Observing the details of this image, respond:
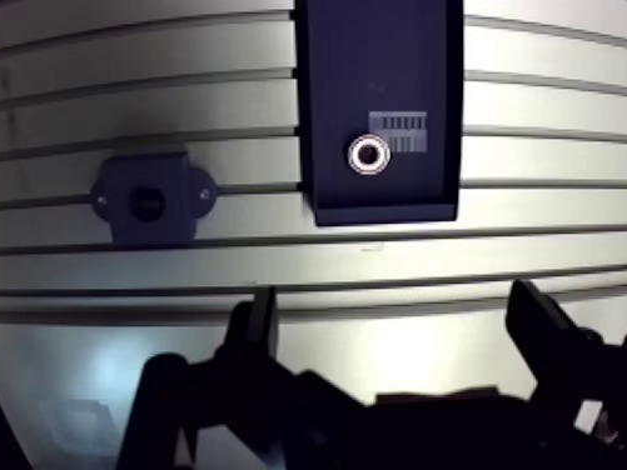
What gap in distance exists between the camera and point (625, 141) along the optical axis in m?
0.422

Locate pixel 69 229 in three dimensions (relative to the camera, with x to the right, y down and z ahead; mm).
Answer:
(-236, -6, 423)

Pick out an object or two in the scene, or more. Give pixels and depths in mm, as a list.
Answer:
- bearing (368, 154): 406 mm
- housing (150, 201): 411 mm
- tray (383, 215): 406 mm

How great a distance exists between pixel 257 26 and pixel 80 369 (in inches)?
15.56

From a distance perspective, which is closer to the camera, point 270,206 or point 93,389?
point 270,206

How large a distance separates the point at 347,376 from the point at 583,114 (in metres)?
0.362

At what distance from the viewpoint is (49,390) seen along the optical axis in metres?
0.480

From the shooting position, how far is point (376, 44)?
0.372 metres

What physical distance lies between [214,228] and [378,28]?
0.746 feet

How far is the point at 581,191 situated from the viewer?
437 mm

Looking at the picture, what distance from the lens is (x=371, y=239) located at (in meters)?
0.446

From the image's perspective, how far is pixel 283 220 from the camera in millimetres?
432

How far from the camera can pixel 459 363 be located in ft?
1.614

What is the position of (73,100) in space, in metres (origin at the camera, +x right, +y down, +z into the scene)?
(-0.214, -0.121, 0.378)

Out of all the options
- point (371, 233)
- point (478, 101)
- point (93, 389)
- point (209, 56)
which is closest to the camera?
point (209, 56)

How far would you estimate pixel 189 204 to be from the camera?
400 millimetres

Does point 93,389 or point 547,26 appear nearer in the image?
point 547,26

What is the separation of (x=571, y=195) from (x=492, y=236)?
0.317 feet
